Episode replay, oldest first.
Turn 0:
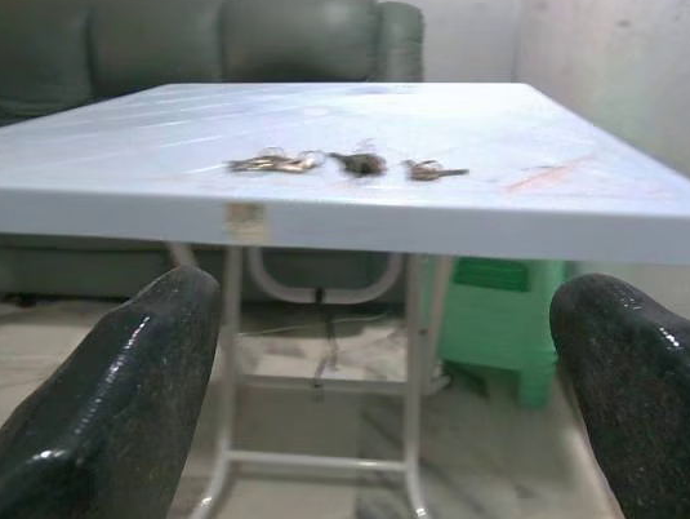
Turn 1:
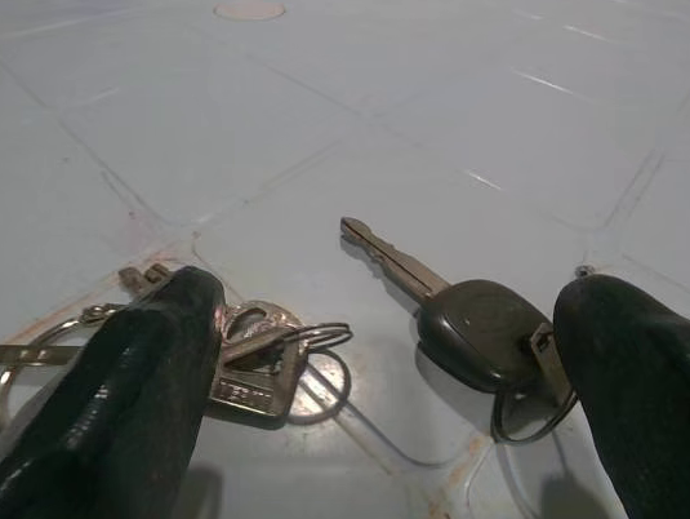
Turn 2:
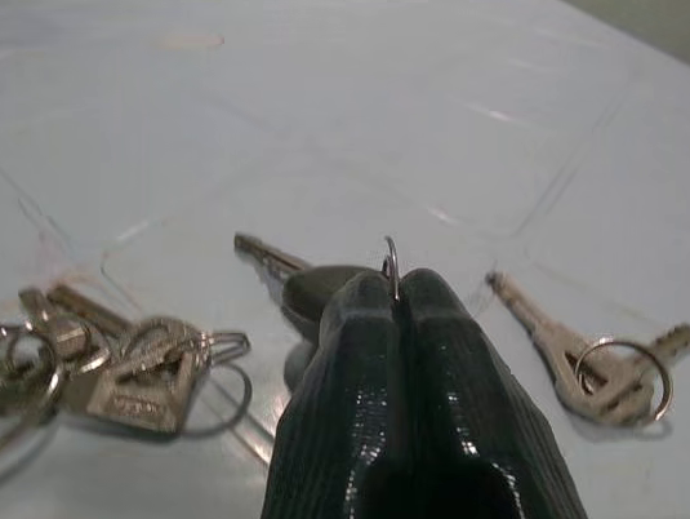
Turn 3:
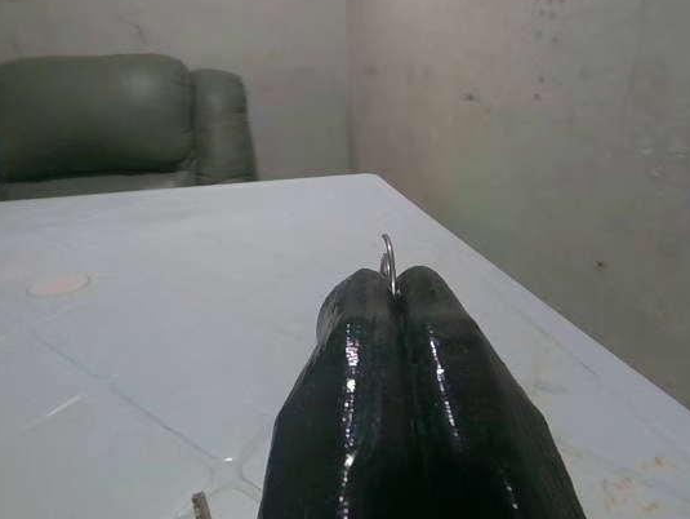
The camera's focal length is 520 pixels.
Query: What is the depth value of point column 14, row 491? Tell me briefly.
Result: The depth at point column 14, row 491 is 0.229m.
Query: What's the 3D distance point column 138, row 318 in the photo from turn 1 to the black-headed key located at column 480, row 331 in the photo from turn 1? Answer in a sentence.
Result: The actual distance between point column 138, row 318 in the photo from turn 1 and the black-headed key located at column 480, row 331 in the photo from turn 1 is close to 0.081m.
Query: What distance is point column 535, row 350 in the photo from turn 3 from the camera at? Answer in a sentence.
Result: From where the picture was taken, point column 535, row 350 in the photo from turn 3 is about 0.346m away.
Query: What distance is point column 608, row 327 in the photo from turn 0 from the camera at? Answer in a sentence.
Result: Point column 608, row 327 in the photo from turn 0 appears at a camera distance of 0.082m.
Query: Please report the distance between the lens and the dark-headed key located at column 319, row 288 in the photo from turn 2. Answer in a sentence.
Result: In camera coordinates, the dark-headed key located at column 319, row 288 in the photo from turn 2 has a depth of 0.144m.
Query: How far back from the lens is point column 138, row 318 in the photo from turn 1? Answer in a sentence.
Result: Point column 138, row 318 in the photo from turn 1 sits 0.074m from the camera.
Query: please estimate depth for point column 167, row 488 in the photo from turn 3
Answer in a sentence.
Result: The depth at point column 167, row 488 in the photo from turn 3 is 0.229m.
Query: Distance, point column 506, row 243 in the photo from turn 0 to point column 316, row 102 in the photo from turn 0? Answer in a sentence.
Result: The segment joining point column 506, row 243 in the photo from turn 0 and point column 316, row 102 in the photo from turn 0 has a length of 0.526m.
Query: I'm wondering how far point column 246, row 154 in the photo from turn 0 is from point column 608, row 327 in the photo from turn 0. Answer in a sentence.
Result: The vector from point column 608, row 327 in the photo from turn 0 to point column 246, row 154 in the photo from turn 0 has a length of 0.501m.
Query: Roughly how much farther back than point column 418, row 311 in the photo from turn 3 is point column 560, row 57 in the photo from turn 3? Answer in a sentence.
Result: Taking point column 418, row 311 in the photo from turn 3 as the reference, point column 560, row 57 in the photo from turn 3 is farther away by 0.605m.
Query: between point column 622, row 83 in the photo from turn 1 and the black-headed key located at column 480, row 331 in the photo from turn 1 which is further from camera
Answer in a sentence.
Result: Of point column 622, row 83 in the photo from turn 1 and the black-headed key located at column 480, row 331 in the photo from turn 1, the more remote from the camera is point column 622, row 83 in the photo from turn 1.
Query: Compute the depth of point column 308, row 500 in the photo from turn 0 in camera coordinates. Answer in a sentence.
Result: The range from the camera to point column 308, row 500 in the photo from turn 0 is 1.013m.
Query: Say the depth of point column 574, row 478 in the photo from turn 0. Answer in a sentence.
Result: Point column 574, row 478 in the photo from turn 0 appears at a camera distance of 1.058m.
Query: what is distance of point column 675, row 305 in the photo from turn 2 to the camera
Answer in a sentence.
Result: The distance between the lens and point column 675, row 305 in the photo from turn 2 is 0.157m.
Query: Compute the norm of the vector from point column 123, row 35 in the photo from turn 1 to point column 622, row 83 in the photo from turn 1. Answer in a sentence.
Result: Going straight from point column 123, row 35 in the photo from turn 1 to point column 622, row 83 in the photo from turn 1 covers 0.261m.
